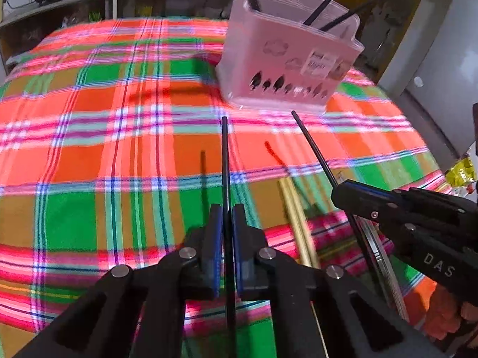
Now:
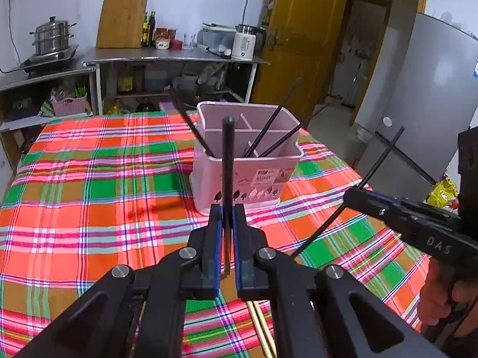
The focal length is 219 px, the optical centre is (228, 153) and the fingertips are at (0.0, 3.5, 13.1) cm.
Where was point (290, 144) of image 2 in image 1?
[350, 31]
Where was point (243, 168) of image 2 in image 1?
[296, 40]
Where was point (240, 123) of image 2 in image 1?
[290, 2]
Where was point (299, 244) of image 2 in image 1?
[351, 162]
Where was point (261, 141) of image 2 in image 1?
[315, 21]
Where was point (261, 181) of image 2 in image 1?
[313, 70]
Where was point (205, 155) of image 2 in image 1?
[248, 15]
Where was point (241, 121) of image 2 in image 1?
[290, 1]
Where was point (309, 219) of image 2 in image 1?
[360, 138]
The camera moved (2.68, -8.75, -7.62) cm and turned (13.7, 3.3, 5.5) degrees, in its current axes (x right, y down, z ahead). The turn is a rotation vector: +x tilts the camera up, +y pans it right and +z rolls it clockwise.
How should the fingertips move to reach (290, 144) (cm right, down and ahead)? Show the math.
In image 1: (350, 31)
Lens distortion: too large to triangulate
Depth by eye ≈ 33.5 cm
Right of the camera ≈ 9.7 cm
Down from the camera ≈ -1.5 cm
Offset = (right, down, depth) − fingertips = (9.7, -1.5, 33.5) − (0.0, 3.5, 13.1) = (9.7, -5.0, 20.4) cm
Between the fingers? no
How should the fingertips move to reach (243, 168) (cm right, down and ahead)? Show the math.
In image 1: (296, 40)
Lens distortion: too large to triangulate
Depth by eye ≈ 28.4 cm
Right of the camera = (x − centre x) × depth ÷ focal length = (243 − 228) × 28.4 ÷ 219 = 1.9 cm
Down from the camera = (y − centre y) × depth ÷ focal length = (168 − 153) × 28.4 ÷ 219 = 1.9 cm
Offset = (right, down, depth) − fingertips = (1.9, 1.9, 28.4) − (0.0, 3.5, 13.1) = (1.9, -1.6, 15.3) cm
Between the fingers? no
